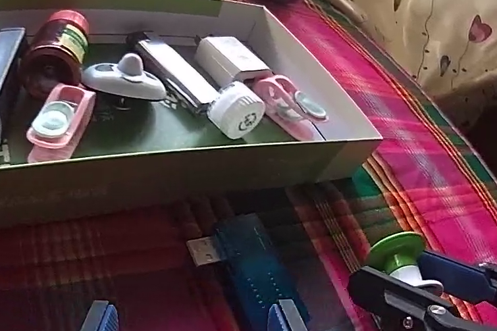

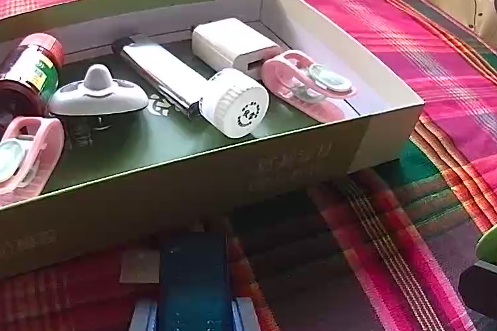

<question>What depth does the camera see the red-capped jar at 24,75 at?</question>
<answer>The depth is 16.0 centimeters.</answer>
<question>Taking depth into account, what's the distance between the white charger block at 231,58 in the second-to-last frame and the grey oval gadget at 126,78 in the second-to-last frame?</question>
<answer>My estimate is 7.9 centimeters.</answer>
